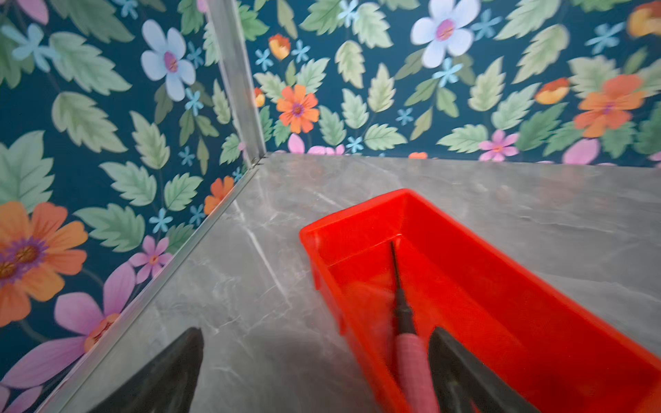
Q: What's the distance between the screwdriver near <401, 304> and the point at <215, 360>, in metres? Round it.
A: 0.16 m
Q: Depth check: which is nearer the camera, the red bin near <507, 286> or the point at <592, 299>?
A: The red bin near <507, 286>
Q: Which is closer to the camera if you compare the point at <431, 138> and the point at <322, 150>?
A: The point at <431, 138>
Q: So how far away from us is the point at <267, 193> in this picture, in metres? Round it.
A: 0.38 m
